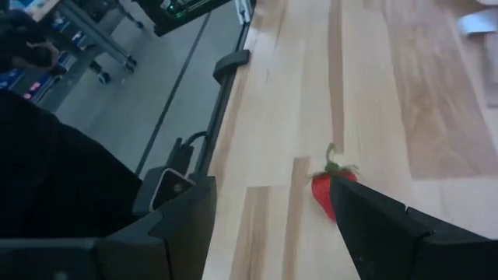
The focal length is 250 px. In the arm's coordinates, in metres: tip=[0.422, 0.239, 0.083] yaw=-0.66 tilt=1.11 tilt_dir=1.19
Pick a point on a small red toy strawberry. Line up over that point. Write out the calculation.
Small red toy strawberry: at (322, 177)
Spot straight below the gripper: (330, 244)
Offset right in the picture ≈ 0.009 m (as if seen from straight overhead; perspective puts the point's pixel left of the landing spot)
Offset up in the picture ≈ 0.035 m
Picture right, in the arm's axes = (cos(yaw), sin(yaw)) = (cos(-0.66), sin(-0.66)) = (0.790, -0.613)
Picture up, in the arm's axes = (-sin(yaw), cos(yaw)) = (0.613, 0.790)
Move = offset right × picture right + offset up × picture up = 0.009 × (0.790, -0.613) + 0.035 × (0.613, 0.790) = (0.029, 0.022) m
Goal = tip + move = (0.422, 0.239) + (0.029, 0.022) = (0.451, 0.261) m
Length of the move = √(0.029² + 0.022²) = 0.036 m
Lined up to begin with (within 0.02 m)? 0.036 ≥ 0.02, so no
